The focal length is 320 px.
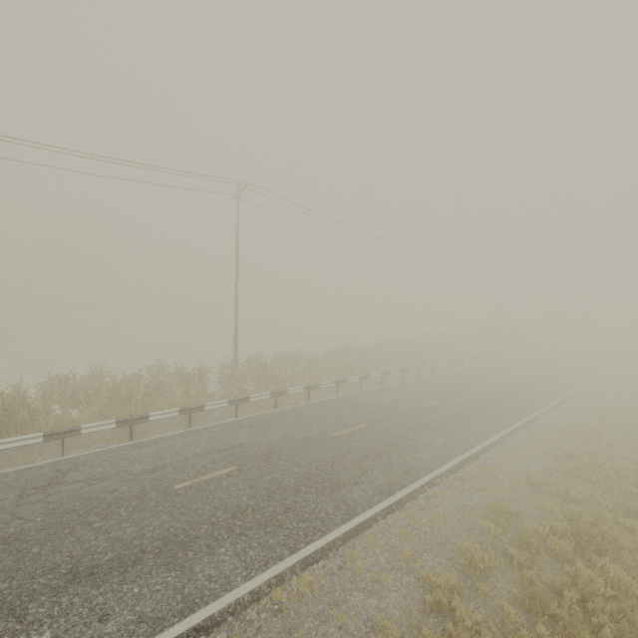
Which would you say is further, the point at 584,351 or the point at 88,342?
the point at 584,351

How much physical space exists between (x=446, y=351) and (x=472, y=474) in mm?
21821

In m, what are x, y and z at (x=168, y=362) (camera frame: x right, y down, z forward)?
(-12.02, 3.47, 25.55)

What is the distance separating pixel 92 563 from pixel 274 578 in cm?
352

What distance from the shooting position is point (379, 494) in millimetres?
8953

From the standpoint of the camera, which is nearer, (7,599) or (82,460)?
(7,599)

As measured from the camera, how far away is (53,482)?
852cm

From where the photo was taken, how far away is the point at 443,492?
31.1 ft

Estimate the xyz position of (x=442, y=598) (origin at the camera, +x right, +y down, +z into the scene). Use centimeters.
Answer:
(227, 516, 589)

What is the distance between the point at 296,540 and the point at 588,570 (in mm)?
5922

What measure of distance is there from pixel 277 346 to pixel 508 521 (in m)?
28.3

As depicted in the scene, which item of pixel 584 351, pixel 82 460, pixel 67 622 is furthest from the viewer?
pixel 584 351

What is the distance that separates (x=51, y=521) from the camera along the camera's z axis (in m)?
7.11

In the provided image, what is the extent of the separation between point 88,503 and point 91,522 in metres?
0.79

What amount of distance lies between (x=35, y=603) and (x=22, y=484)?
14.1 feet

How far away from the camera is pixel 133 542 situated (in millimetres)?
6691

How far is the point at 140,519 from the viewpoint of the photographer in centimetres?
734

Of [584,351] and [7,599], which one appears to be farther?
[584,351]

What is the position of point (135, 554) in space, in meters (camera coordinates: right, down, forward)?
(-3.70, 4.74, 6.42)

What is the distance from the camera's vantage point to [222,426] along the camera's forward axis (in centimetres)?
1274

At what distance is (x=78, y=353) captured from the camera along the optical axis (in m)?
27.3

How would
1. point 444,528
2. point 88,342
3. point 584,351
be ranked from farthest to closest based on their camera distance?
1. point 584,351
2. point 88,342
3. point 444,528

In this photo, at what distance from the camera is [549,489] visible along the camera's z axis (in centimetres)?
959
